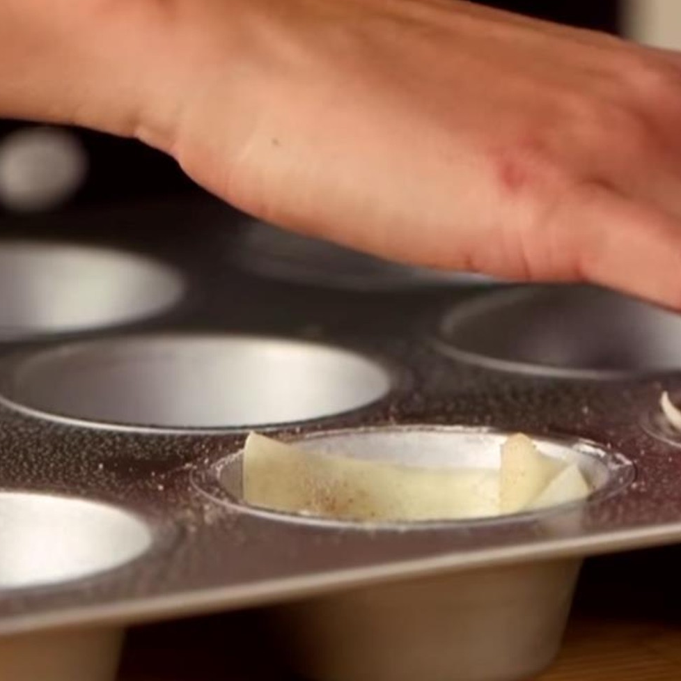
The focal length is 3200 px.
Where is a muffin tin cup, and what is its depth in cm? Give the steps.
Position in the image: (429, 453)
Endpoints: (200, 477), (632, 468)
Size in pixels = √((632 − 200)² + (477 − 468)²) = 432 px
True size ≈ 7.0 cm
Distance = focal length × true size / size in pixels = 3200 × 7.0 / 432 = 51.9 cm
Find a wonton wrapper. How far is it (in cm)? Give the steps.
Position in the image: (404, 483)
Endpoints: (241, 480), (589, 489)
Size in pixels = √((589 − 241)² + (489 − 480)²) = 348 px
True size ≈ 5.5 cm
Distance = focal length × true size / size in pixels = 3200 × 5.5 / 348 = 50.6 cm
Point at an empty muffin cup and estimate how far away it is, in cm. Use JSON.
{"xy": [187, 382], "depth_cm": 62.1}
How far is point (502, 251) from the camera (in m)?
0.499
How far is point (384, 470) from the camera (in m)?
0.514
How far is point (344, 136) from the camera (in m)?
0.496
